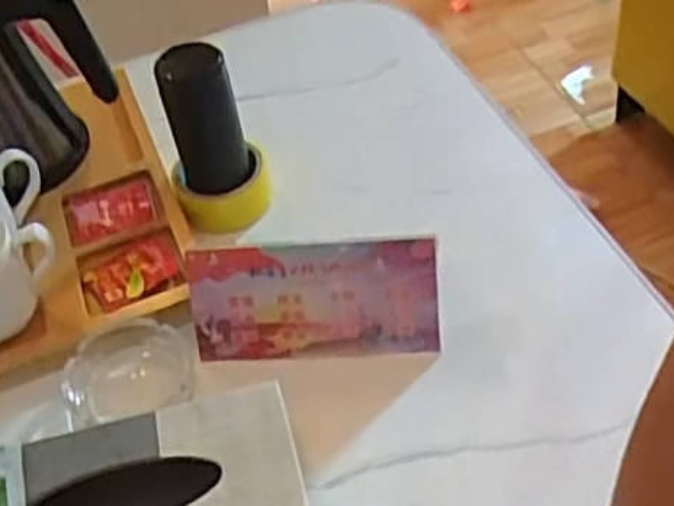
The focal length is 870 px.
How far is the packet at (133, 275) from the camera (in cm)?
77.2
